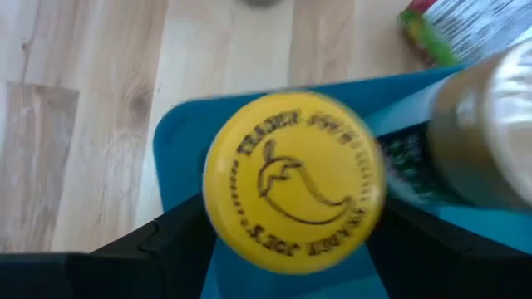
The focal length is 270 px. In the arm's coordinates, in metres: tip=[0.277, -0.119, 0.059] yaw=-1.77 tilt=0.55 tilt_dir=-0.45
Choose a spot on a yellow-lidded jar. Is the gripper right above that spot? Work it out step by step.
Yellow-lidded jar: at (294, 178)
Going straight down, the gripper lands at: (292, 198)
Error right in the picture: about -0.009 m
Error up in the picture: about 0.004 m
Picture right, in the arm's axes = (cos(yaw), sin(yaw)) = (cos(-1.77), sin(-1.77)) = (-0.198, -0.980)
Picture up, in the arm's axes = (-sin(yaw), cos(yaw)) = (0.980, -0.198)
Move = error right * picture right + error up * picture up = -0.009 * (-0.198, -0.980) + 0.004 * (0.980, -0.198) = (0.006, 0.008) m
Goal = tip + move = (0.277, -0.119) + (0.006, 0.008) = (0.283, -0.111) m
Length of the move = sqrt(0.006^2 + 0.008^2) = 0.010 m
Lined up (within 0.02 m)? 0.010 < 0.02, so yes
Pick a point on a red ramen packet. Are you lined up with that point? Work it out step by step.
Red ramen packet: at (457, 30)
Going straight down, the gripper lands at: (292, 198)
Error right in the picture: about 0.119 m
Error up in the picture: about 0.109 m
Picture right, in the arm's axes = (cos(yaw), sin(yaw)) = (cos(-1.77), sin(-1.77)) = (-0.198, -0.980)
Picture up, in the arm's axes = (-sin(yaw), cos(yaw)) = (0.980, -0.198)
Move = error right * picture right + error up * picture up = 0.119 * (-0.198, -0.980) + 0.109 * (0.980, -0.198) = (0.083, -0.138) m
Goal = tip + move = (0.277, -0.119) + (0.083, -0.138) = (0.360, -0.257) m
Length of the move = sqrt(0.083^2 + (-0.138)^2) = 0.161 m
Lined up (within 0.02 m)? 0.161 >= 0.02, so no
